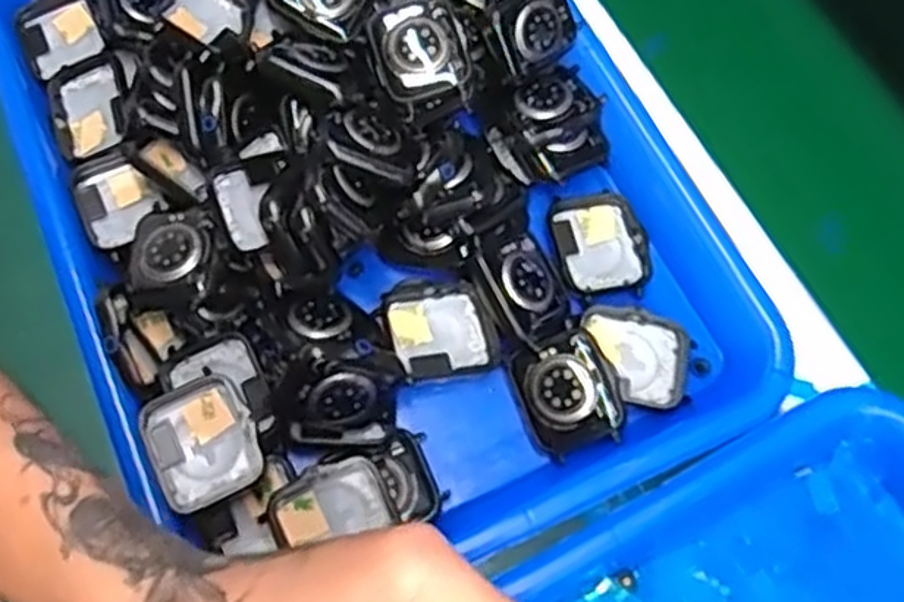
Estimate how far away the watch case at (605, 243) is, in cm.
38.5
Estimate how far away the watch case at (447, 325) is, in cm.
35.6
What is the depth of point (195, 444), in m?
0.327
